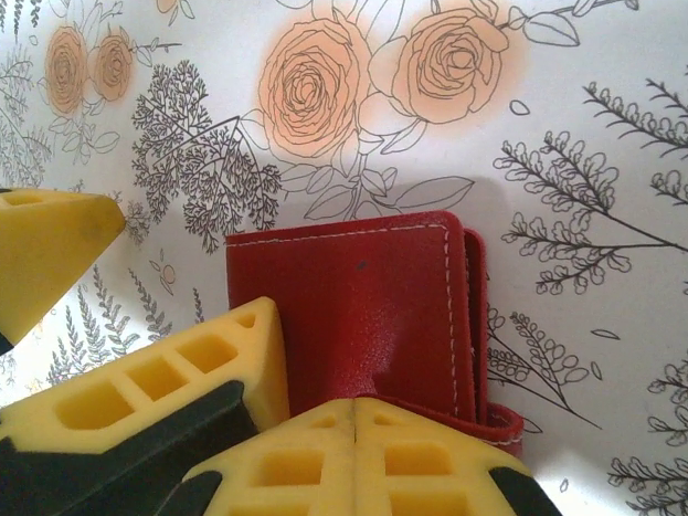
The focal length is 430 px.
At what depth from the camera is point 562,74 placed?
8.7cm

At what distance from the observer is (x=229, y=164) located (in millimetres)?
144

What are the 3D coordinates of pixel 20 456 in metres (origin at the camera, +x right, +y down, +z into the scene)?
(-0.048, 0.029, 0.064)

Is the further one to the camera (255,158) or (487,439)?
(255,158)

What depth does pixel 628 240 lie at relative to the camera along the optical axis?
8.3 centimetres

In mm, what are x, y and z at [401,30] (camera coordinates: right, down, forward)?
(14, -57, 106)

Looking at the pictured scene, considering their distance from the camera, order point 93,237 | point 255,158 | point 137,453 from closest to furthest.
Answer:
point 137,453, point 255,158, point 93,237

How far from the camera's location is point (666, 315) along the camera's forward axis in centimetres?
8.1

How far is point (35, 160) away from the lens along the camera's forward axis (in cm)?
22.4

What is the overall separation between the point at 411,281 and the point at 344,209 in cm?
3.5

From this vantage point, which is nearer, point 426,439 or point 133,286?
point 426,439

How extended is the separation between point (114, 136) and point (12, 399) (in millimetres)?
199

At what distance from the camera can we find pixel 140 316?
181 millimetres

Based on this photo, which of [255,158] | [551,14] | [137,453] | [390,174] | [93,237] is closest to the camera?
[137,453]

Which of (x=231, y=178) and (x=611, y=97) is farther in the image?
(x=231, y=178)

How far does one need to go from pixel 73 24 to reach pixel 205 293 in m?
0.14

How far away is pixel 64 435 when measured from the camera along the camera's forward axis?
2.65 inches

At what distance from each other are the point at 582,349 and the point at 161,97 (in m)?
0.16

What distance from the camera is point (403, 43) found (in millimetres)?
106

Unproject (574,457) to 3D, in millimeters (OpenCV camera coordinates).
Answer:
(50, 43, 92)

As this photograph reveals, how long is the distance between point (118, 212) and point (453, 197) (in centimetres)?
13.5

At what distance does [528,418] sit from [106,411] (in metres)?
0.09

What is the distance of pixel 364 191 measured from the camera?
4.56 inches
